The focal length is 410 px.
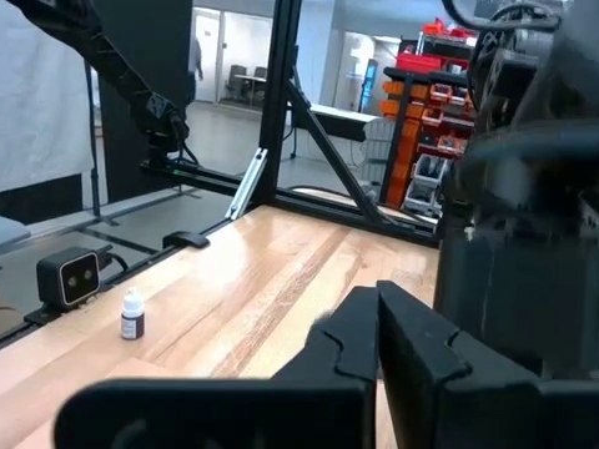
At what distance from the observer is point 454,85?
2.291 metres

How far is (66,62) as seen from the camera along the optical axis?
2.355 m

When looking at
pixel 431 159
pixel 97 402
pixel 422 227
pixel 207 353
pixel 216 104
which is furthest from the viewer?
pixel 216 104

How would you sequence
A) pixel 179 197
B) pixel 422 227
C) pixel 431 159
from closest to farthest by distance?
pixel 422 227, pixel 431 159, pixel 179 197

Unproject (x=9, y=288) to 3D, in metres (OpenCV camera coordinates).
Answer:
(-1.280, 0.285, 1.913)

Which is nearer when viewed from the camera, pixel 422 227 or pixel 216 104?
pixel 422 227

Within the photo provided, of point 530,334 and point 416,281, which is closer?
point 530,334

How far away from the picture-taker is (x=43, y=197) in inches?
94.41

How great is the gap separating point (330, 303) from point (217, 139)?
140.36 inches

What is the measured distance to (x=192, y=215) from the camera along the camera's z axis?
3.044 m

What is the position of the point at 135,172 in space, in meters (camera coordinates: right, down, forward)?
(-1.136, -0.361, 2.946)

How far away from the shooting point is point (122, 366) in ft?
1.154

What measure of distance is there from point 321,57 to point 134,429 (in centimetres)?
507.5

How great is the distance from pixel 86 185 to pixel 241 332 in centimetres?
255.8

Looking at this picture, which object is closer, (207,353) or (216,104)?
(207,353)

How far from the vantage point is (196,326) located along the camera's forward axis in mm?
415

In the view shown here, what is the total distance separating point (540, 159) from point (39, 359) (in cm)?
38.8

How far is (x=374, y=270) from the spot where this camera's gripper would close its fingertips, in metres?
0.493

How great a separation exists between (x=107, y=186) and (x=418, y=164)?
6.468ft

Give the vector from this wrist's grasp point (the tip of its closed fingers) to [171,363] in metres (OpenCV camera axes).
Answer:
(-0.130, 0.101, 0.254)

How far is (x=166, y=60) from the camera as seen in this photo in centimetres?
292.8

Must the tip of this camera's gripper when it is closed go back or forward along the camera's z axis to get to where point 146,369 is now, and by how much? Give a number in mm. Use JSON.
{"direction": "forward", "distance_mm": 242}

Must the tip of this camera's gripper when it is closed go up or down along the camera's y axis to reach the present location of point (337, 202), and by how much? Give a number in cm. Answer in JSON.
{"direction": "up", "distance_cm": 6.2}

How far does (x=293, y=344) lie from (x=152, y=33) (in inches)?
113.71

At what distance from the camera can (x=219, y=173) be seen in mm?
859

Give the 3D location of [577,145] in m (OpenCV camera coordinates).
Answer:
(0.089, -0.025, 0.122)

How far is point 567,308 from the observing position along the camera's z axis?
0.369ft
